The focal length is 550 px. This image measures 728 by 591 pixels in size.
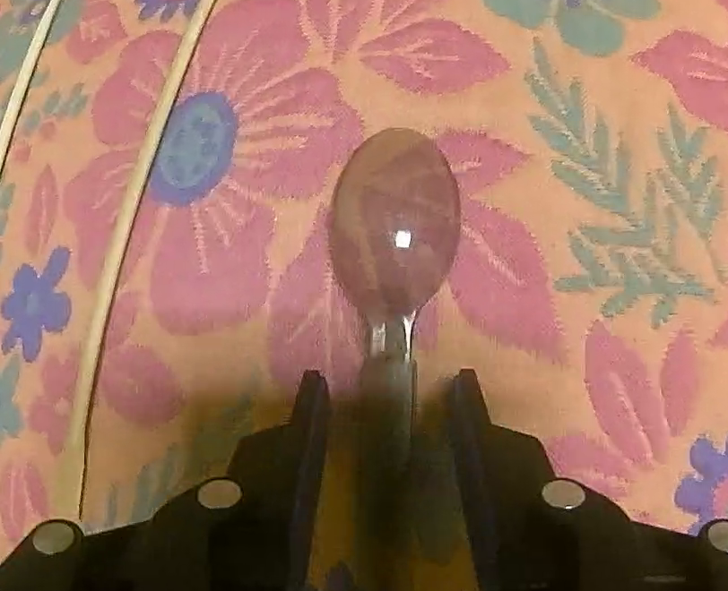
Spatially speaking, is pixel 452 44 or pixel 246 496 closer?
pixel 246 496

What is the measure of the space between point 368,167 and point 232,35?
0.081m

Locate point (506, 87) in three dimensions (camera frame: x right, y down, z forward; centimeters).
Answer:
(4.0, -5.9, 14.5)

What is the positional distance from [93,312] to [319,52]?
0.346ft

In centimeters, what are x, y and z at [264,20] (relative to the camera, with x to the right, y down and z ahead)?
(-3.4, -9.2, 16.6)

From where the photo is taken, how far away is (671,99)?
13.5cm

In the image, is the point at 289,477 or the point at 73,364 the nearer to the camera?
the point at 289,477

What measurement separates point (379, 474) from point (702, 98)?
140mm

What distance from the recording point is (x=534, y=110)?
142 mm

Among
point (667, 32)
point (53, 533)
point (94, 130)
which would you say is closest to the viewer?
point (53, 533)

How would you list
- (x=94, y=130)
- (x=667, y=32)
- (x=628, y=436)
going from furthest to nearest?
(x=94, y=130), (x=667, y=32), (x=628, y=436)

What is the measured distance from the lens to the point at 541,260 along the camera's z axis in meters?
0.133

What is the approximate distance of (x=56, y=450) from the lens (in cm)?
14.5

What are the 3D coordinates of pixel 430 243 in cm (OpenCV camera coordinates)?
(1.5, -1.2, 12.4)

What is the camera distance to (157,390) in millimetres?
143

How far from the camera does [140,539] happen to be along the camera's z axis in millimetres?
77

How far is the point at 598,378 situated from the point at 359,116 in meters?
0.096

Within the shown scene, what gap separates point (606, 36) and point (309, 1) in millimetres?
97

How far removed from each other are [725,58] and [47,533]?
208mm

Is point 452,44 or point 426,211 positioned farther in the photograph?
point 452,44

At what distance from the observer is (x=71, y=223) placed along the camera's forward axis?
16.1 cm

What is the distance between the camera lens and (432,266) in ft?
0.412

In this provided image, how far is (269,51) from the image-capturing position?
0.533 feet
